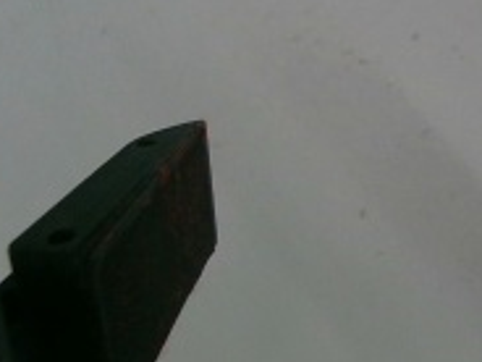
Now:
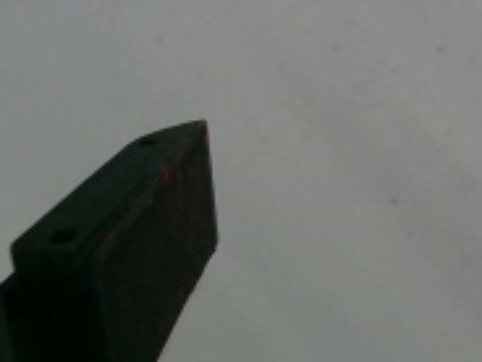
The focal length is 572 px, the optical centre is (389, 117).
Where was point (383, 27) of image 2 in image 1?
[351, 13]
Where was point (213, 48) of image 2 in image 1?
[161, 41]
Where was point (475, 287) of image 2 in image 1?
[456, 314]
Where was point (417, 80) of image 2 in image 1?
[390, 72]
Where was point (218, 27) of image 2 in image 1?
[167, 17]
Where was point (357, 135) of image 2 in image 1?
[321, 137]
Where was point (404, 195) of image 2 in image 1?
[374, 207]
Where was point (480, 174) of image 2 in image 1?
[462, 182]
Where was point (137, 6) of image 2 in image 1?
out of view
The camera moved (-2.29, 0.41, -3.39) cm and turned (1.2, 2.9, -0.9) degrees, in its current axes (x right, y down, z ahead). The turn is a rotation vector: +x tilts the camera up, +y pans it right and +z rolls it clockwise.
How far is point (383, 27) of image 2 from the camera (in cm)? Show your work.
Match in image 1: (351, 13)
Lens distortion: small
Corrected for the turn = (351, 13) rotated by (-1.2, -2.9, 0.9) degrees = (324, 24)
Shift in x = 324 - 383 = -59 px
Pixels from centre = 324 - 389 = -65 px
Depth = (focal length * move right - pixels from centre * move ahead) / shift = (572 * (-2.29) - (-65) * (-3.39)) / (-59) = (-1309.88 - 220.35) / (-59) = -1530.23 / (-59) = 25.9 cm
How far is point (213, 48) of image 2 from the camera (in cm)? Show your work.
Match in image 1: (161, 41)
Lens distortion: small
Corrected for the turn = (161, 41) rotated by (-1.2, -2.9, 0.9) degrees = (129, 48)
Shift in x = 129 - 213 = -84 px
Pixels from centre = 129 - 389 = -260 px
Depth = (focal length * move right - pixels from centre * move ahead) / shift = (572 * (-2.29) - (-260) * (-3.39)) / (-84) = (-1309.88 - 881.4) / (-84) = -2191.28 / (-84) = 26.1 cm
